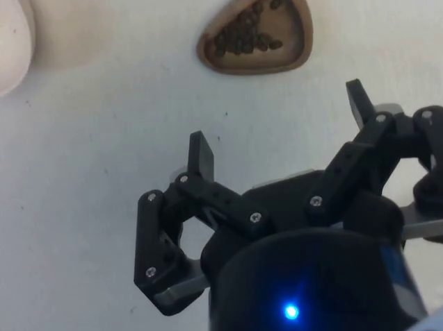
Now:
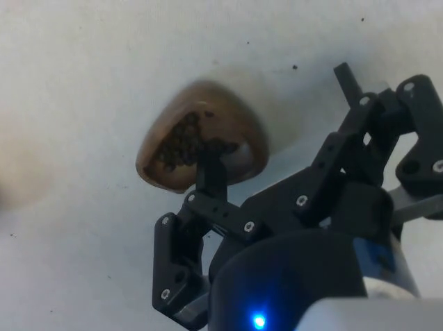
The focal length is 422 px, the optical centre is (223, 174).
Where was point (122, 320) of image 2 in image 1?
[94, 226]
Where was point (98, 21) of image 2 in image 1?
out of view
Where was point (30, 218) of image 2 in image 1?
[59, 85]
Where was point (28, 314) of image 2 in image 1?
out of view
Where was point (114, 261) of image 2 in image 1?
[119, 151]
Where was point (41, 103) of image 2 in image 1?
out of view
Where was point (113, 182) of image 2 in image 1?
[159, 60]
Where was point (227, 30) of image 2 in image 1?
out of view
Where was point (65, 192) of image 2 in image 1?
[108, 62]
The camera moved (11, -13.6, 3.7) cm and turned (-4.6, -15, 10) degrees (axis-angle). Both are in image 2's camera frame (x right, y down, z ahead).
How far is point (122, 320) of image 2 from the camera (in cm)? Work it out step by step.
Same point in image 1: (94, 226)
Lens distortion: small
Corrected for the turn = (94, 226) rotated by (4.6, 15, -10) degrees = (216, 202)
Shift in y = 202 - 320 = -118 px
Pixels from centre = 202 - 174 = 28 px
Depth = (focal length · move down - pixels from centre · move ahead) / shift = (422 · (-13.6) - 28 · 3.7) / (-118) = (-5739.2 - 103.6) / (-118) = -5842.8 / (-118) = 49.5 cm
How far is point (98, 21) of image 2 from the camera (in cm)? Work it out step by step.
Same point in image 1: out of view, so can't triangulate
Depth ≈ 24.7 cm
